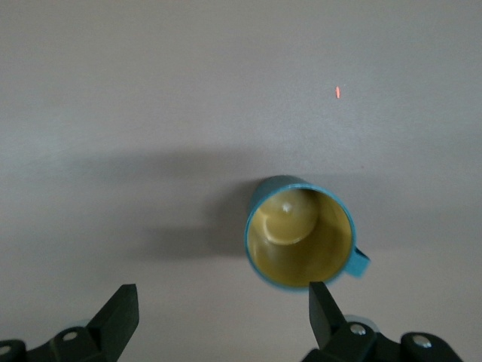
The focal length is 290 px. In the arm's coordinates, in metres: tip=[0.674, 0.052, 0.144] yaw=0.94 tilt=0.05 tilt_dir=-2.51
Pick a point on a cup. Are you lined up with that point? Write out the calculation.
Cup: at (300, 234)
Spot straight below the gripper: (237, 224)
Offset right in the image ≈ 0.065 m
Offset up in the image ≈ -0.009 m
Image right, in the arm's axes = (cos(yaw), sin(yaw)) = (cos(0.94), sin(0.94)) = (0.590, 0.808)
Image up, in the arm's axes = (-sin(yaw), cos(yaw)) = (-0.808, 0.590)
Move = offset right * image right + offset up * image up = 0.065 * (0.590, 0.808) + (-0.009) * (-0.808, 0.590) = (0.046, 0.047) m
Goal = tip + move = (0.674, 0.052) + (0.046, 0.047) = (0.720, 0.099) m
Length of the move = sqrt(0.046^2 + 0.047^2) = 0.066 m
Lined up (within 0.02 m)? 0.066 >= 0.02, so no
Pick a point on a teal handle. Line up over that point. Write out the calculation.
Teal handle: at (358, 262)
Spot straight below the gripper: (237, 224)
Offset right in the image ≈ 0.105 m
Offset up in the image ≈ -0.017 m
Image right, in the arm's axes = (cos(yaw), sin(yaw)) = (cos(0.94), sin(0.94)) = (0.590, 0.808)
Image up, in the arm's axes = (-sin(yaw), cos(yaw)) = (-0.808, 0.590)
Move = offset right * image right + offset up * image up = 0.105 * (0.590, 0.808) + (-0.017) * (-0.808, 0.590) = (0.076, 0.075) m
Goal = tip + move = (0.674, 0.052) + (0.076, 0.075) = (0.750, 0.127) m
Length of the move = sqrt(0.076^2 + 0.075^2) = 0.107 m
Lined up to begin with (within 0.02 m)? 0.107 >= 0.02, so no
